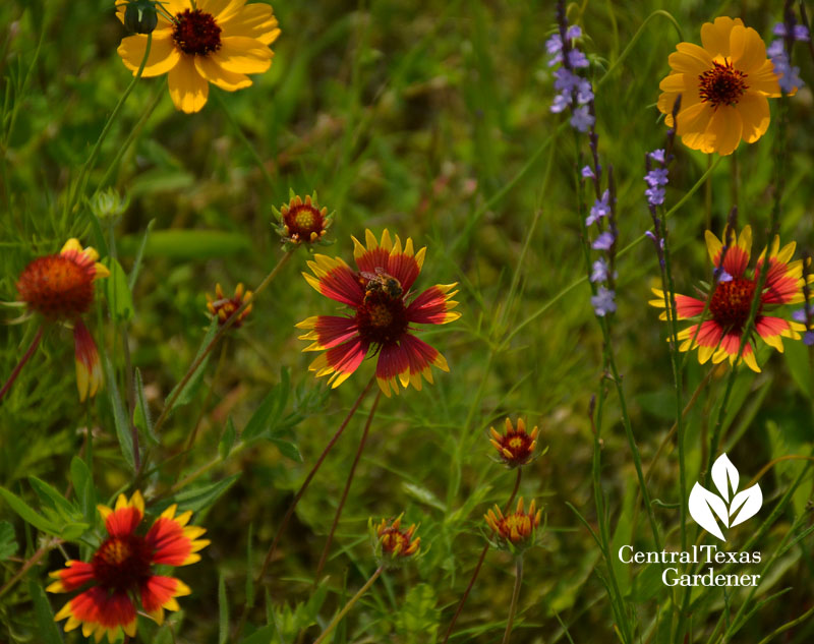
Operator: Estimate the real-world distance between the green leaf at 191,244 and the green stem at 218,338. Answer in a sentence.
Robot: The green leaf at 191,244 and the green stem at 218,338 are 15.4 centimeters apart.
Operator: How distant is the indian blanket flower at 376,315 from the narrow green leaf at 119,414? Answer in a sentence.
Robot: In the real scene, the narrow green leaf at 119,414 and the indian blanket flower at 376,315 are separated by 8.0 centimeters, point to point.
Operator: distance from camera to the narrow green leaf at 119,414? Answer in a sentence.
Robot: The camera is separated from the narrow green leaf at 119,414 by 37.0 centimeters.
Operator: Estimate, in the real 3D scene, the distance from the point at 272,412 to the thin flower stem at 296,501. Answer in a sentence.
Robot: A straight line from the point at 272,412 to the thin flower stem at 296,501 would be 2.9 centimeters long.
Operator: What's the depth of the green stem at 218,338 in this frame? Answer in a sentence.
Robot: Looking through the camera, the green stem at 218,338 is about 37.4 centimeters away.
